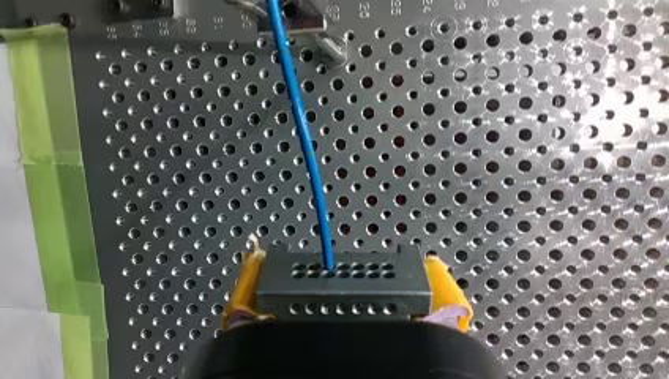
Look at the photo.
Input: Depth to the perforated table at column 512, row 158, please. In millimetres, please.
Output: About 311 millimetres
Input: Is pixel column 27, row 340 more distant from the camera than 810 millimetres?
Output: No
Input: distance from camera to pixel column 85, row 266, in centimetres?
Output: About 37.2 centimetres
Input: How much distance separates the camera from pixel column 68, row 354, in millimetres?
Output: About 388 millimetres
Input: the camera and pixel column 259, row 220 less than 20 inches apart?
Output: Yes
